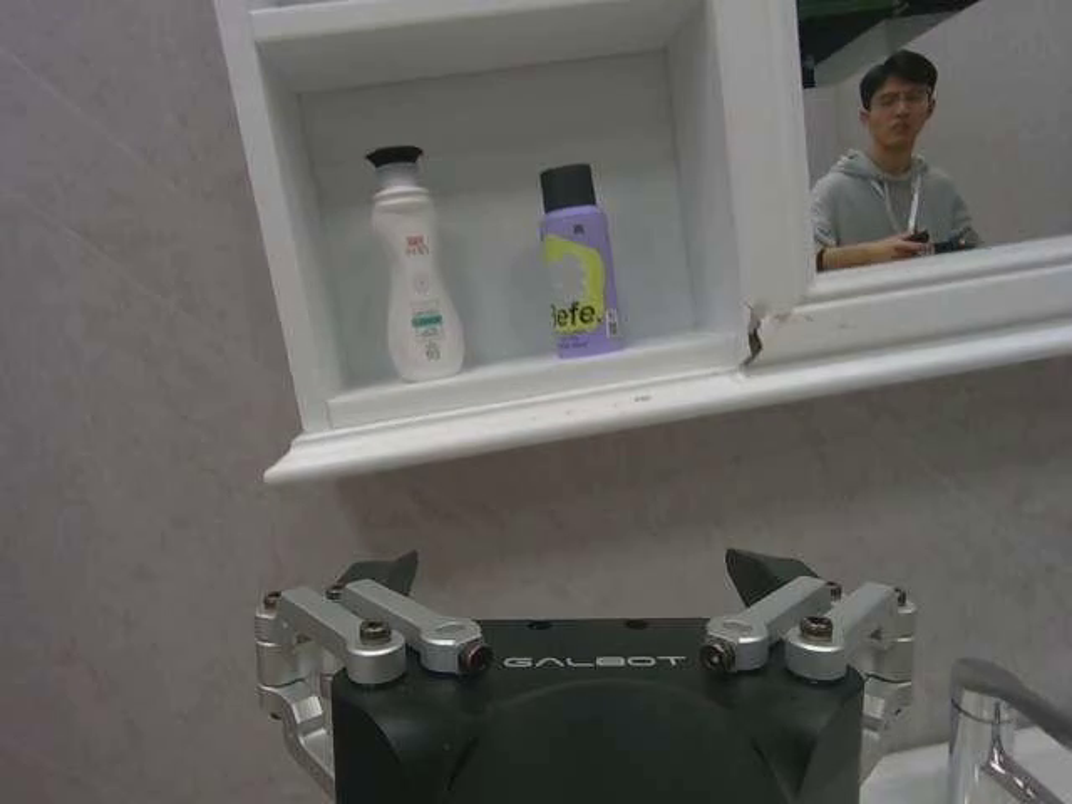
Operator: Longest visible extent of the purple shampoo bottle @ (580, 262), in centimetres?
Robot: 12.1 cm
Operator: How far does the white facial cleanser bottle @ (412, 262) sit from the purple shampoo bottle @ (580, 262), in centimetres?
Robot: 10.6 cm
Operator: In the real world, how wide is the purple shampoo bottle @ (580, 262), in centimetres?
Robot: 4.2 cm
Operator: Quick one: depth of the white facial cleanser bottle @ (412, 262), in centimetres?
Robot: 41.5 cm
